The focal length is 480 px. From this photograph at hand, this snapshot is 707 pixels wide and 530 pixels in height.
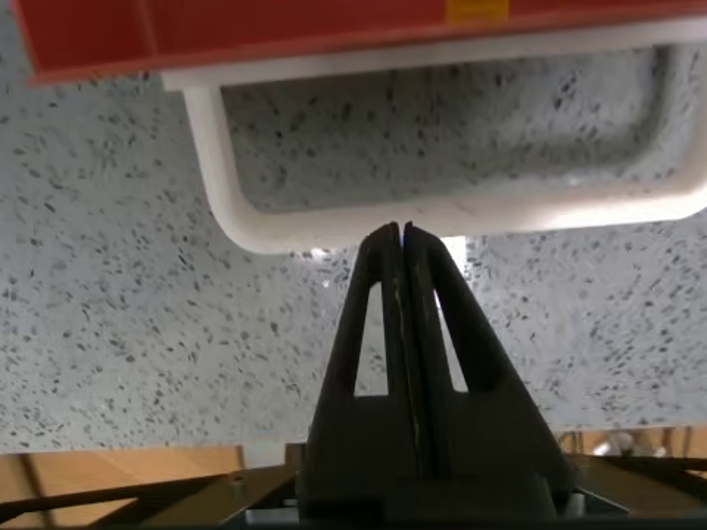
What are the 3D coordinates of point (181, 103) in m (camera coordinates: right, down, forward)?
(-0.056, -0.053, 0.155)

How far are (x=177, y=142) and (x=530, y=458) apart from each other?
0.467ft

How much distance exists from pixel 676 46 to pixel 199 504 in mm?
327

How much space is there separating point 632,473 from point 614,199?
243mm

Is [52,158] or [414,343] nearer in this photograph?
[414,343]

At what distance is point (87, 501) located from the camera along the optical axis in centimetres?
29.6

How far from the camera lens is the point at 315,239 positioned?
0.14 meters

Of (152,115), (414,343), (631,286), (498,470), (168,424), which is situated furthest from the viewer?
(168,424)

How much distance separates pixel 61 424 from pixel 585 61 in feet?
0.81

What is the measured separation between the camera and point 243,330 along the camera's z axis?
0.19 meters

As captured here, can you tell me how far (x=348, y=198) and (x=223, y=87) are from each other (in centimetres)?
5.4

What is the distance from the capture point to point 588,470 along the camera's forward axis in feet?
0.98

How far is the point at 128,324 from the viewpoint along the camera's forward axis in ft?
0.61

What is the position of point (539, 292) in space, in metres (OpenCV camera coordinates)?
(0.071, 0.010, 0.180)

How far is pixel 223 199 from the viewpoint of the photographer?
0.13 metres

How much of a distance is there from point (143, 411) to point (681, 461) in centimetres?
32.5

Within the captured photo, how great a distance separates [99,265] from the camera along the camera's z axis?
17.7 cm

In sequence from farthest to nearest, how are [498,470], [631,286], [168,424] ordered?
1. [168,424]
2. [631,286]
3. [498,470]

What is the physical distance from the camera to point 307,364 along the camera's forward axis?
7.60 inches

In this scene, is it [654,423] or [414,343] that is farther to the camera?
[654,423]

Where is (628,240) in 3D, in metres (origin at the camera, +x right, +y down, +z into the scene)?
(0.101, -0.009, 0.173)

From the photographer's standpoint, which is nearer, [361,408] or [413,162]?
[361,408]

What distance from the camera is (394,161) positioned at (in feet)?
0.53
